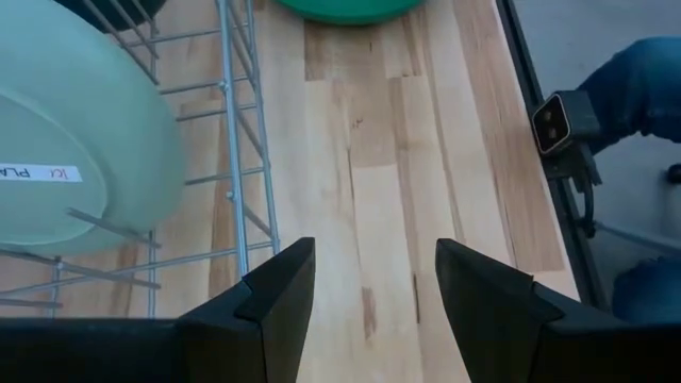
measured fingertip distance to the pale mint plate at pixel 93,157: 0.177 m
